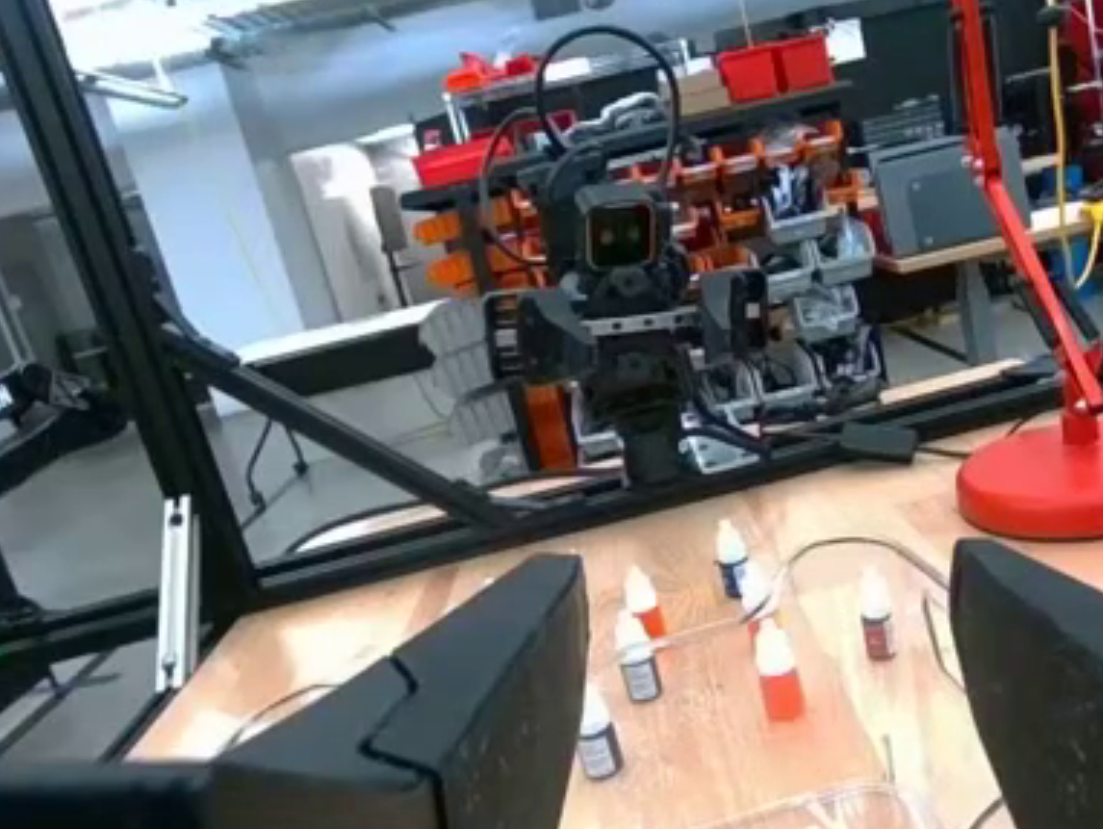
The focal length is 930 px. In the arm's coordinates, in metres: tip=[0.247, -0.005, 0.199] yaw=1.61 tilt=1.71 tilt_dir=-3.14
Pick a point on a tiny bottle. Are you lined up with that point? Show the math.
Tiny bottle: pixel (604, 752)
Spot straight below the gripper: below the image
Offset right in the image ≈ -0.092 m
Offset up in the image ≈ 0.283 m
Image right, in the arm's axes = (cos(yaw), sin(yaw)) = (cos(1.61), sin(1.61)) = (-0.039, 0.999)
Image up, in the arm's axes = (-sin(yaw), cos(yaw)) = (-0.999, -0.039)
Move = offset right × image right + offset up × image up = -0.092 × (-0.039, 0.999) + 0.283 × (-0.999, -0.039) = (-0.279, -0.103) m
Goal = tip + move = (0.247, -0.005) + (-0.279, -0.103) = (-0.032, -0.108) m
Distance to move = √((-0.279)² + (-0.103)²) = 0.297 m
Lined up (within 0.02 m)? 0.297 ≥ 0.02, so no
